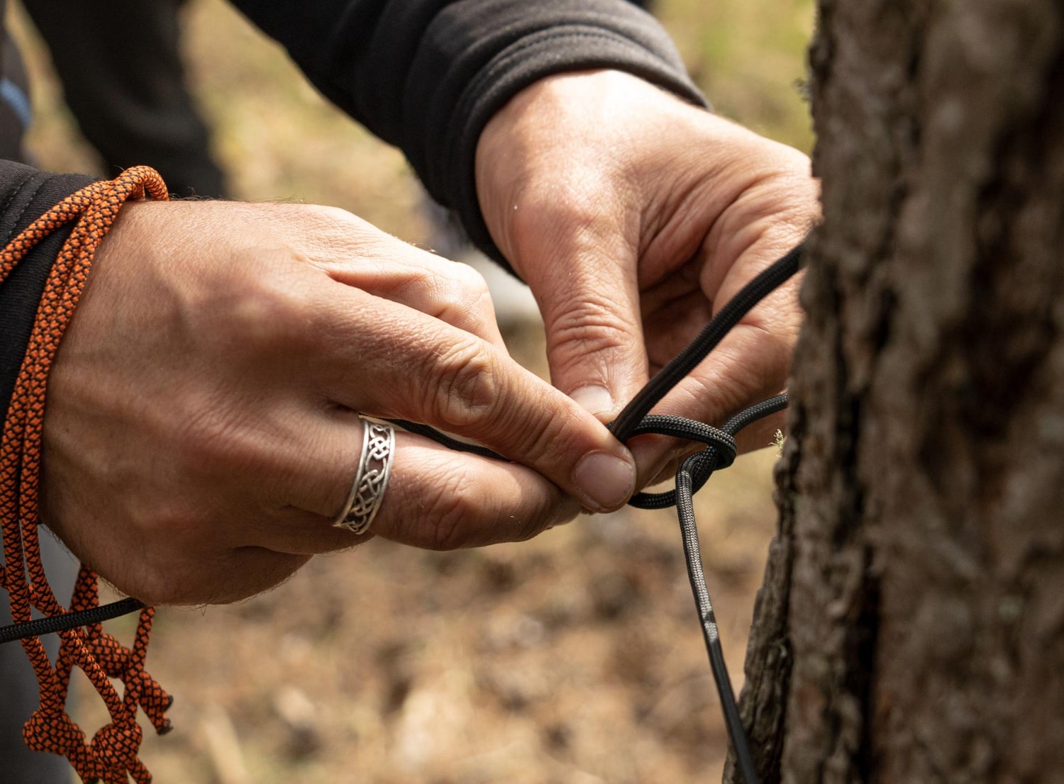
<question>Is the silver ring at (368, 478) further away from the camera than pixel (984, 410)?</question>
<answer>yes</answer>
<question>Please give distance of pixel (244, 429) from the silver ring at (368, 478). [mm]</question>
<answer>27</answer>
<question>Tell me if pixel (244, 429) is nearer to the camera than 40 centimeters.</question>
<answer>yes</answer>
